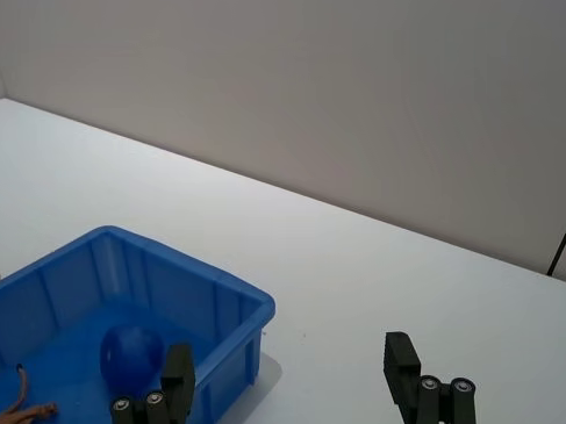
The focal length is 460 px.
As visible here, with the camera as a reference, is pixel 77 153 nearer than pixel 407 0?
No

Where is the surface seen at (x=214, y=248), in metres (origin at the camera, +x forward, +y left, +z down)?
(0.495, 0.074, 0.039)

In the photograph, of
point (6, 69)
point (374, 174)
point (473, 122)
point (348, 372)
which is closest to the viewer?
point (348, 372)

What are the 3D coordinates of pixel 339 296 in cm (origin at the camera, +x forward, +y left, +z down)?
(43.6, -5.4, 8.1)

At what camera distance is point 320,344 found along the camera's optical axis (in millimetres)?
382

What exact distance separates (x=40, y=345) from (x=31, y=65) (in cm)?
64.0

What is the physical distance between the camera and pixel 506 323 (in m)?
0.412

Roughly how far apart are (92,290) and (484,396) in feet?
1.078

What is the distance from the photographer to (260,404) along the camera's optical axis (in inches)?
12.86

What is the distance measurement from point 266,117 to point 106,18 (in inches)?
11.55

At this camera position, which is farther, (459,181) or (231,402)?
(459,181)

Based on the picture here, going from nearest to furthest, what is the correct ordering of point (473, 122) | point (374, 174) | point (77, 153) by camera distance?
1. point (473, 122)
2. point (374, 174)
3. point (77, 153)

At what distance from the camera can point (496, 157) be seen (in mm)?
463

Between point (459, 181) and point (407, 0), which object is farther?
point (459, 181)

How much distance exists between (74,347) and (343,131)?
0.363 m

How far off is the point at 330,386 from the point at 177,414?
0.736ft

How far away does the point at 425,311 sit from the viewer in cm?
42.2

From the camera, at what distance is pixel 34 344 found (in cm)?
34.8

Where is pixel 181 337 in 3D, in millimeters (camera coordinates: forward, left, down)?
(374, 84, 104)

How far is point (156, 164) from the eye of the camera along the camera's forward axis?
0.660 meters

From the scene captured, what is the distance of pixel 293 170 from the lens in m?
0.604

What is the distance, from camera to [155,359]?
1.040 ft

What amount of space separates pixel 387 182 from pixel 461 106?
120mm
